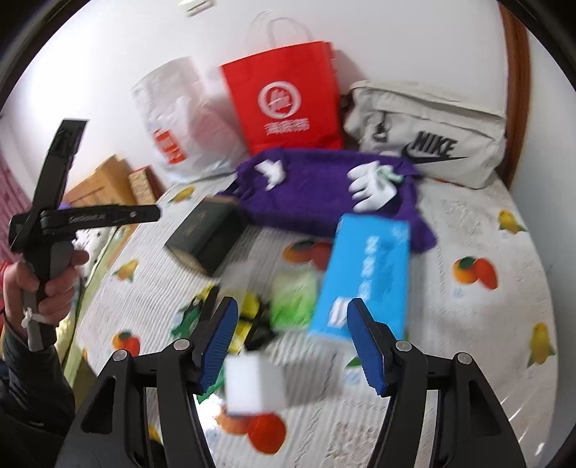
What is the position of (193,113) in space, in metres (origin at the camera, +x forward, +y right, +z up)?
(0.392, -0.219, 0.289)

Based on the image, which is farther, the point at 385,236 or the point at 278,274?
the point at 278,274

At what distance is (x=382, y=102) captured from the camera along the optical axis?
330 mm

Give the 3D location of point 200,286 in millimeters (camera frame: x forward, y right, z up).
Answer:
(319, -143, -64)

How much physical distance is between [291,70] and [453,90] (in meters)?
0.405

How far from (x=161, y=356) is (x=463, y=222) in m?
0.411

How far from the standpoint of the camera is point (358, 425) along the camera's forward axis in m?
0.158

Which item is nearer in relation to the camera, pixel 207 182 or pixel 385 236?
pixel 385 236

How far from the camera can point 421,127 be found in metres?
0.315

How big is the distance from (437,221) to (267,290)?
0.935 feet

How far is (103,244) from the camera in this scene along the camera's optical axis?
912 mm

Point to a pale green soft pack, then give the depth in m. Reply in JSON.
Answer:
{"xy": [293, 297], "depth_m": 0.251}

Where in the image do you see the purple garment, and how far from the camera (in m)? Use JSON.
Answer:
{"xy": [324, 191], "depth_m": 0.396}

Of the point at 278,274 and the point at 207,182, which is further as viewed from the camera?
the point at 207,182

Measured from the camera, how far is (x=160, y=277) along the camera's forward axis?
348mm

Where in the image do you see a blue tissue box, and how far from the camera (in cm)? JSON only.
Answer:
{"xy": [364, 277], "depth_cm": 20.7}

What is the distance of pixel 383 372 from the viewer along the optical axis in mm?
64

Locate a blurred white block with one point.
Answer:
(256,383)

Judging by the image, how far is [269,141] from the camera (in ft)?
1.589

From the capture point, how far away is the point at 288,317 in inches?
9.37
